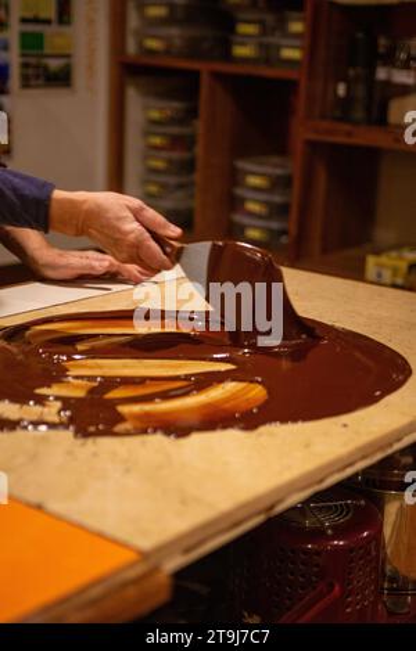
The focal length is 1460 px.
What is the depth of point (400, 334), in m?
3.024
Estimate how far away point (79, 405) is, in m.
2.674
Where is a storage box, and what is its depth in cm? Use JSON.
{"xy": [183, 42], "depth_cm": 432.6}
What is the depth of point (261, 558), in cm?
282.0
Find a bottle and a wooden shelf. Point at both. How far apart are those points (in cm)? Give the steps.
Bottle: pixel (359, 78), depth ≈ 397.1 cm
Wooden shelf: pixel (211, 67), depth ≈ 422.9 cm
Offset in the image plane ≈ 41.0 cm
Depth offset = 422.9 - 397.1 = 25.8 cm
Distance = sqrt(offset in the image plane^2 + depth offset^2) = sqrt(41.0^2 + 25.8^2) = 48.4 cm
